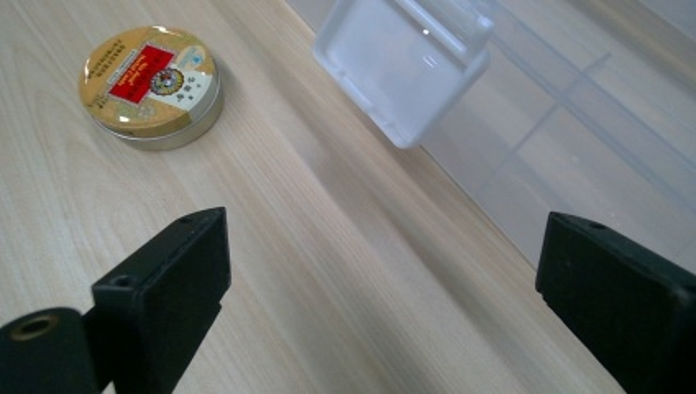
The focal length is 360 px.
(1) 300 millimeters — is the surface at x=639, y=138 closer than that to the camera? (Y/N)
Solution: Y.
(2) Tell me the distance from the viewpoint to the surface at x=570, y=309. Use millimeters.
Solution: 80 millimeters.
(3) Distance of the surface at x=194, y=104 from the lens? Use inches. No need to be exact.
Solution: 7 inches.
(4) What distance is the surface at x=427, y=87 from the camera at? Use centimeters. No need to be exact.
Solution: 14 centimeters.
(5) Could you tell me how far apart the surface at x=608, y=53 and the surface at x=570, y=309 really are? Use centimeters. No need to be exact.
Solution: 24 centimeters.
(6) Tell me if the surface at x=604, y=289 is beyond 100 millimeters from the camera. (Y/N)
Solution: N.
